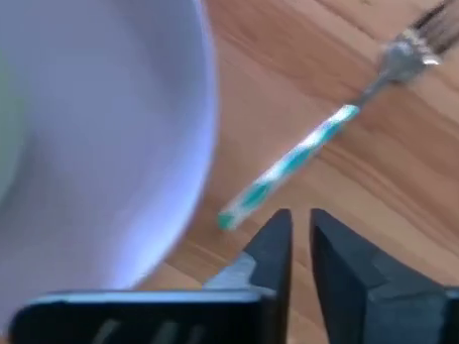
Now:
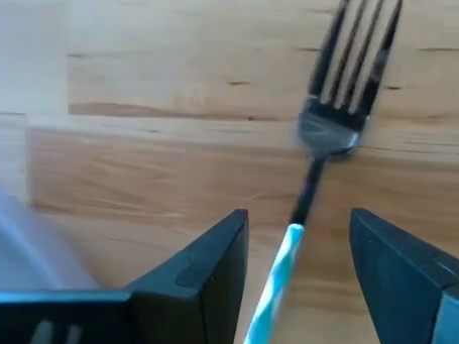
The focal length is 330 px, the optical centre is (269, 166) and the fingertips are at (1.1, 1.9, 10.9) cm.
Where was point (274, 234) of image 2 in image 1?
[331, 106]
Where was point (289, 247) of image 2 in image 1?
[341, 118]
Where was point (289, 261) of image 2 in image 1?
[335, 128]
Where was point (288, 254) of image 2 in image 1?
[338, 122]
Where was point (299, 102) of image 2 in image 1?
[393, 33]
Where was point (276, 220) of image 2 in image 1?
[336, 99]
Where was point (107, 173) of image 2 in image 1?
[241, 6]
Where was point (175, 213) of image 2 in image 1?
[271, 59]
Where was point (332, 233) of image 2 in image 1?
[366, 126]
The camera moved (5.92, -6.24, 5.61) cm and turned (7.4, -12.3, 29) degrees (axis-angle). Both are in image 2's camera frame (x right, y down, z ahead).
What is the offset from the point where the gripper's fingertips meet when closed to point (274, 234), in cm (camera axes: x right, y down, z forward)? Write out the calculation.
Match in image 1: (331, 106)
Lens distortion: small
Corrected for the turn = (331, 106) rotated by (-7.4, 12.3, -29) degrees = (375, 104)
Shift in y = 104 - 234 = -130 px
Pixels from centre = 104 - 166 = -62 px
Depth = (focal length · move down - pixels from centre · move ahead) / shift = (330 · (-6.24) - (-62) · 5.61) / (-130) = (-2059.2 - (-347.82)) / (-130) = -1711.38 / (-130) = 13.2 cm
Right of the camera = (x - centre x) · depth / focal length = (274 - 269) · 13.2 / 330 = 0.2 cm
Down from the camera = (y - centre y) · depth / focal length = (234 - 166) · 13.2 / 330 = 2.7 cm
Offset = (right, down, depth) - fingertips = (0.2, 2.7, 13.2) - (1.1, 1.9, 10.9) = (-0.9, 0.8, 2.3) cm
Would closing now pinch that exact spot? no
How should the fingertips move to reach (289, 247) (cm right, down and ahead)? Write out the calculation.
Match in image 1: (341, 118)
Lens distortion: small
Corrected for the turn = (341, 118) rotated by (-7.4, 12.3, -29) degrees = (391, 109)
Shift in y = 109 - 247 = -138 px
Pixels from centre = 109 - 166 = -57 px
Depth = (focal length · move down - pixels from centre · move ahead) / shift = (330 · (-6.24) - (-57) · 5.61) / (-138) = (-2059.2 - (-319.77)) / (-138) = -1739.43 / (-138) = 12.6 cm
Right of the camera = (x - centre x) · depth / focal length = (289 - 269) · 12.6 / 330 = 0.8 cm
Down from the camera = (y - centre y) · depth / focal length = (247 - 166) · 12.6 / 330 = 3.1 cm
Offset = (right, down, depth) - fingertips = (0.8, 3.1, 12.6) - (1.1, 1.9, 10.9) = (-0.3, 1.2, 1.7) cm
Would closing now pinch that exact spot? maybe
